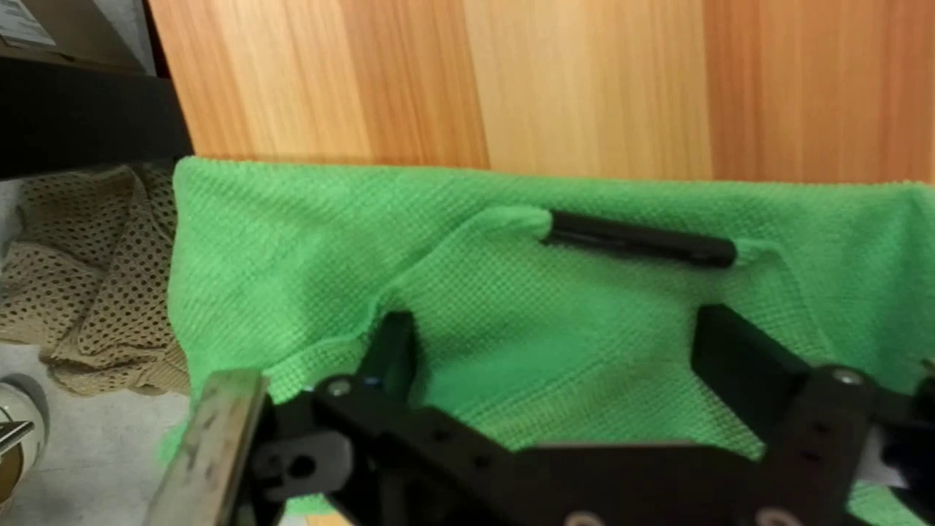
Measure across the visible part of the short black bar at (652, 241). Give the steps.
Real size ≈ 5.2 cm
Edges: (551, 226), (736, 255)
Size in the image = √((736 − 551)² + (255 − 226)²) = 187 px
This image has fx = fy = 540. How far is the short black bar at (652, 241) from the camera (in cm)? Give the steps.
Distance = focal length × real size / size in the image = 540 × 5.2 / 187 = 15.0 cm
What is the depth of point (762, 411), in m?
0.128
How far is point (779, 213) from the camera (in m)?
0.154
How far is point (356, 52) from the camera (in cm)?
15.0
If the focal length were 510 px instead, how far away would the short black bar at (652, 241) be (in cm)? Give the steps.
Distance = focal length × real size / size in the image = 510 × 5.2 / 187 = 14.2 cm
